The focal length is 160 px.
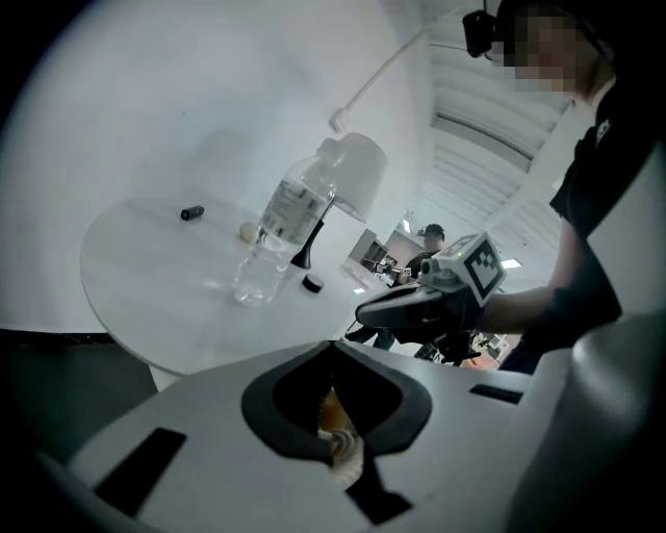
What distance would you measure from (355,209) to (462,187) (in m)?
2.848

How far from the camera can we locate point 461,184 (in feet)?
6.218

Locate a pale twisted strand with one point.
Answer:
[339,442]

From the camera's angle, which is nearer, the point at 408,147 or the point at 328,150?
the point at 328,150

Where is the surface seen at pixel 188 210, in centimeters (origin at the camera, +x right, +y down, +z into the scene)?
(-30.3, -11.8, 25.8)

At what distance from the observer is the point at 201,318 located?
13.5 cm

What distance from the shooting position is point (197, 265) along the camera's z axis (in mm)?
190

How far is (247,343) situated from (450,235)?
4854 millimetres

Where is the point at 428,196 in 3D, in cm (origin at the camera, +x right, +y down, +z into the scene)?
(206.8, -147.5, 284.8)

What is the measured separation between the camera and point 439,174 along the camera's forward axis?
206.7 cm

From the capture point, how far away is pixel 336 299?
14.95 inches

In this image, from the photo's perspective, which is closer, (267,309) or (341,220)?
(267,309)

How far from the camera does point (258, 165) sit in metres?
0.512

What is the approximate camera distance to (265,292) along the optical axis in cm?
19.7

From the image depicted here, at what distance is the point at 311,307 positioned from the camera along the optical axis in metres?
0.286

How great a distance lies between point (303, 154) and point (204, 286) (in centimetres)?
68.8

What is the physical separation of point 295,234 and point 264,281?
71 millimetres

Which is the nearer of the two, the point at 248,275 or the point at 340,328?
the point at 248,275
